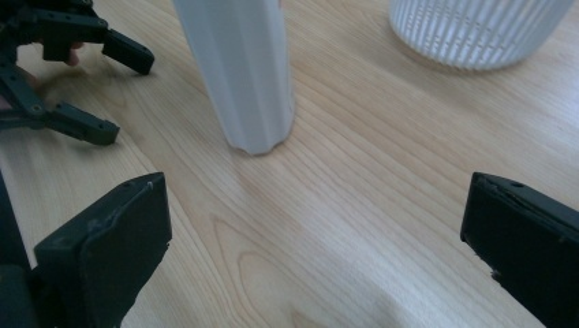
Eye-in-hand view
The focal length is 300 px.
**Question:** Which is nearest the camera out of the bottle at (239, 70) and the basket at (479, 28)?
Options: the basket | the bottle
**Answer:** the bottle

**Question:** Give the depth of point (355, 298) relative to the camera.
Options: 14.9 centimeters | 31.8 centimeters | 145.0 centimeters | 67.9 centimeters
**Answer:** 14.9 centimeters

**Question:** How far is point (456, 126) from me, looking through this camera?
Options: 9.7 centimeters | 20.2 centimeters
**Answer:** 20.2 centimeters

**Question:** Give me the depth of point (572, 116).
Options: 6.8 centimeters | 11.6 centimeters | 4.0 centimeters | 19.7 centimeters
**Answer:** 19.7 centimeters

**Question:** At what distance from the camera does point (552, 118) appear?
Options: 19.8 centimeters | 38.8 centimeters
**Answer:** 19.8 centimeters

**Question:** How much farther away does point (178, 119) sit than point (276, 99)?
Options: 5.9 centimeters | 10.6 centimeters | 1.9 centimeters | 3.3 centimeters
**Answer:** 5.9 centimeters

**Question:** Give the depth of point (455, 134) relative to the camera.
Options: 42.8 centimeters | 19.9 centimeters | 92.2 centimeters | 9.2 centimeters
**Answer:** 19.9 centimeters

